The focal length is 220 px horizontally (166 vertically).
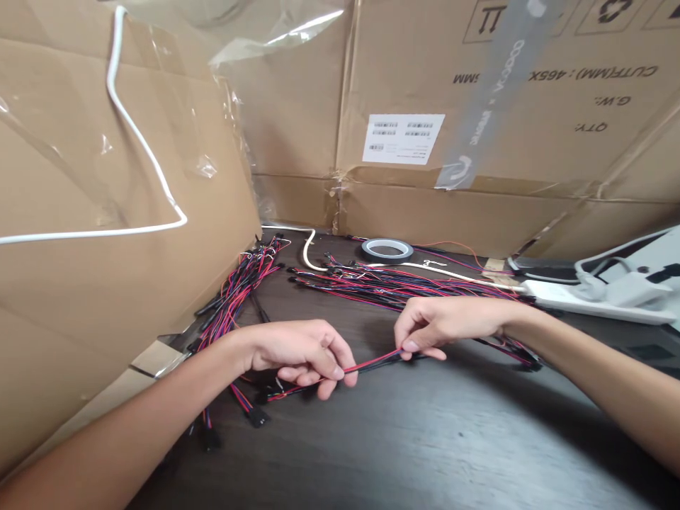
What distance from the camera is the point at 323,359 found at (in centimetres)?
21.3

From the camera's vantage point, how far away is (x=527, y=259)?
1.534 ft

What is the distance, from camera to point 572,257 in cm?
47.6

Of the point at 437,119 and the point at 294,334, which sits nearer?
the point at 294,334

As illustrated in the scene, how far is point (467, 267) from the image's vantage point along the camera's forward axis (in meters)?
0.460

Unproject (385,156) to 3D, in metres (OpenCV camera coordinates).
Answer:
(0.069, -0.208, 0.364)

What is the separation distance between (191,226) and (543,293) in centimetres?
52.1

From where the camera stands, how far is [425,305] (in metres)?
0.251

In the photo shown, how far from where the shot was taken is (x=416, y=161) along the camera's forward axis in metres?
0.361

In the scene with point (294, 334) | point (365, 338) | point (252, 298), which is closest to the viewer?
point (294, 334)

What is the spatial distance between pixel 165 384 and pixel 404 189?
17.79 inches

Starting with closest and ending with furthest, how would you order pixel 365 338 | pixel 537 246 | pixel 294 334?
pixel 294 334
pixel 365 338
pixel 537 246

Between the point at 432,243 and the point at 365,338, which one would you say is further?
the point at 432,243

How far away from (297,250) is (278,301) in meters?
0.173

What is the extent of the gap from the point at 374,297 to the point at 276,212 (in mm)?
343

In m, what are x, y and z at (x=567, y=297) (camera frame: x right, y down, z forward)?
(0.333, 0.084, 0.372)

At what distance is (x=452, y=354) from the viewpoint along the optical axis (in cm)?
29.4

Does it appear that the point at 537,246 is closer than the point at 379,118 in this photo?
No

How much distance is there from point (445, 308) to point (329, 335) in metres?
0.126

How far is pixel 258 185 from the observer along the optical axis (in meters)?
0.454

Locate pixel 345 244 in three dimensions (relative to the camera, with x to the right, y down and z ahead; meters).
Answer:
(0.009, -0.030, 0.507)

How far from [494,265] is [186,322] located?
55.4 centimetres

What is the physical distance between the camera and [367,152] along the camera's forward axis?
365 mm
